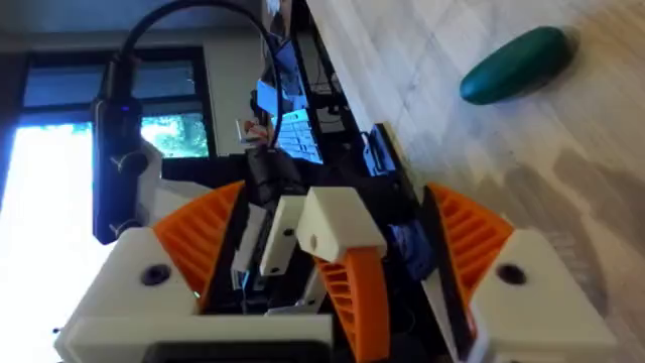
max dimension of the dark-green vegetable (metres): 0.075
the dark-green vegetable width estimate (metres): 0.035
